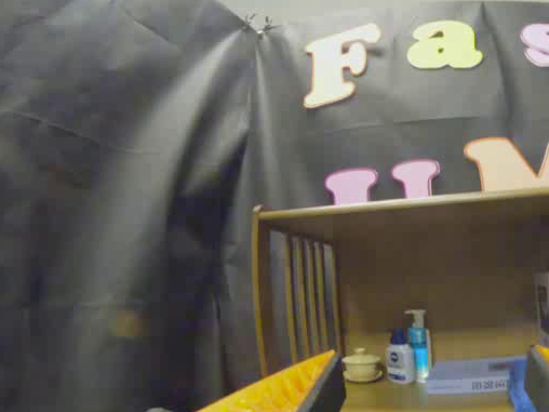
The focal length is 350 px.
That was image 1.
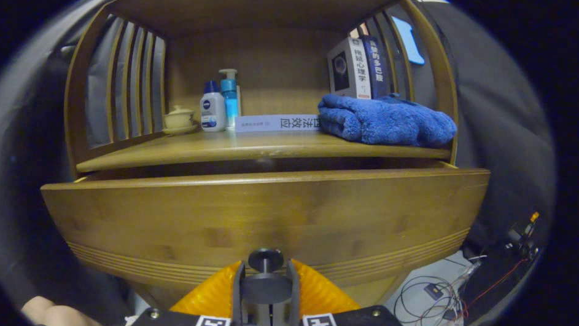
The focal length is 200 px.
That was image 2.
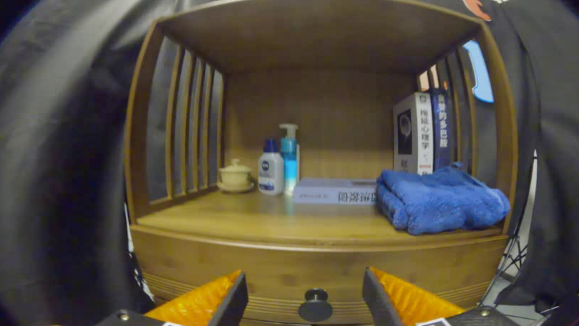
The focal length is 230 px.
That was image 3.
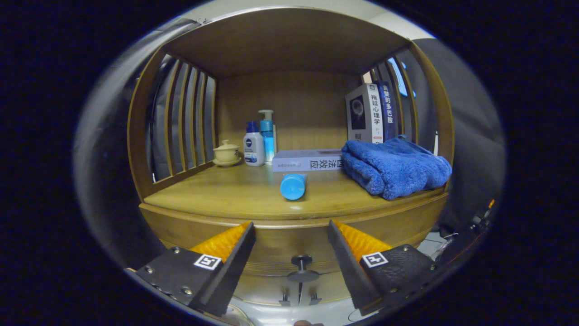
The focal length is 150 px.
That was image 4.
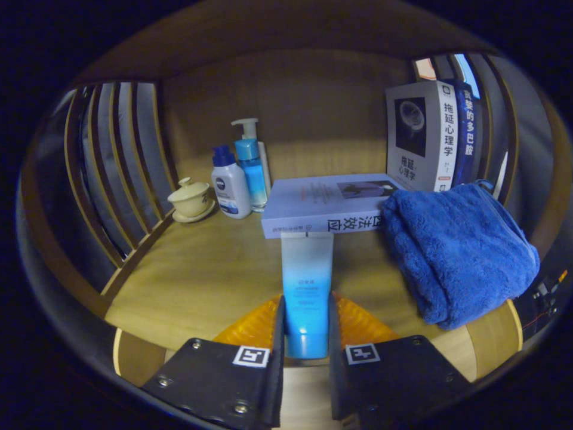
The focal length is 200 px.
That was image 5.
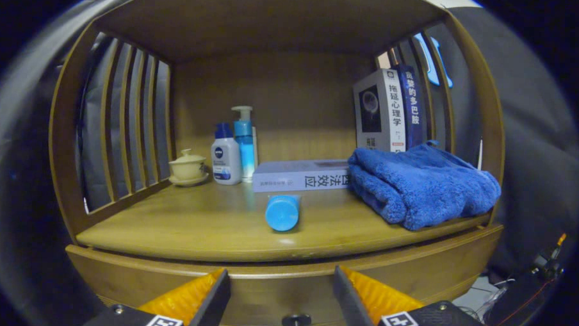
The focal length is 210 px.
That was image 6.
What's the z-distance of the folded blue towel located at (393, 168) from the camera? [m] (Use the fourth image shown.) Around 0.154 metres
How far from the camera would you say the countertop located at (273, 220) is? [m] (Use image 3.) Around 0.324 metres
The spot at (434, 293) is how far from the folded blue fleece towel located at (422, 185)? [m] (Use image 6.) Around 0.137 metres
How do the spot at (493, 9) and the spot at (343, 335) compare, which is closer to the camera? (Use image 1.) The spot at (343, 335)
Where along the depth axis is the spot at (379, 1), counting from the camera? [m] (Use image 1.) Around 1.359 metres
